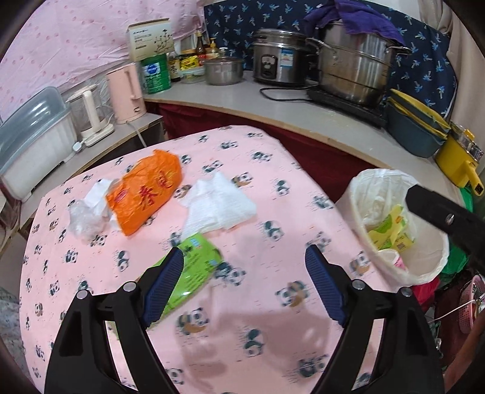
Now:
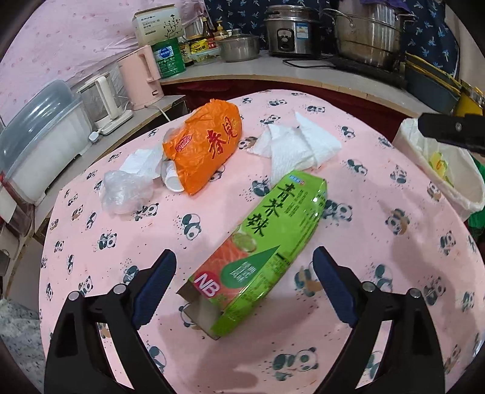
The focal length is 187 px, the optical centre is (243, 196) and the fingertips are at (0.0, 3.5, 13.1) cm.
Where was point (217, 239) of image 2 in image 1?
[136, 275]
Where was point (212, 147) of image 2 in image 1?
[143, 201]
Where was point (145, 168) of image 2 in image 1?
[99, 205]
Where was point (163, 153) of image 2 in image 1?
[107, 202]
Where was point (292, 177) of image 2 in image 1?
[192, 240]
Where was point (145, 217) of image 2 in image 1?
[96, 245]
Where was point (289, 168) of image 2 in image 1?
[195, 230]
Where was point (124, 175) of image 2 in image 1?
[84, 210]
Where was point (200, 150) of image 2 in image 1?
[133, 203]
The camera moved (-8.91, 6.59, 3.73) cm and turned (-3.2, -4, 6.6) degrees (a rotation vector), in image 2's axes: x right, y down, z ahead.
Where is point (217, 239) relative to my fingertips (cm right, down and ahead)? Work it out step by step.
Match in image 1: (136, 275)
Lens distortion: too large to triangulate
Depth by eye: about 17.8 cm
Right of the camera = (x - centre x) * depth / focal length = (217 - 243) * 17.8 / 187 = -2.5 cm
Down from the camera = (y - centre y) * depth / focal length = (239 - 196) * 17.8 / 187 = 4.1 cm
Offset = (right, down, depth) - fingertips = (-2.5, 4.1, 17.8) - (0.0, 3.5, 13.1) = (-2.5, 0.6, 4.7) cm
Between the fingers? no
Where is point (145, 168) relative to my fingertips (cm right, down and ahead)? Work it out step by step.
Match in image 1: (99, 205)
Lens distortion: too large to triangulate
Depth by eye: about 22.4 cm
Right of the camera: about -13.1 cm
Down from the camera: about -3.7 cm
Offset = (right, down, depth) - fingertips = (-13.1, -3.7, 22.4) - (0.0, 3.5, 13.1) = (-13.1, -7.2, 9.3) cm
Between the fingers? no
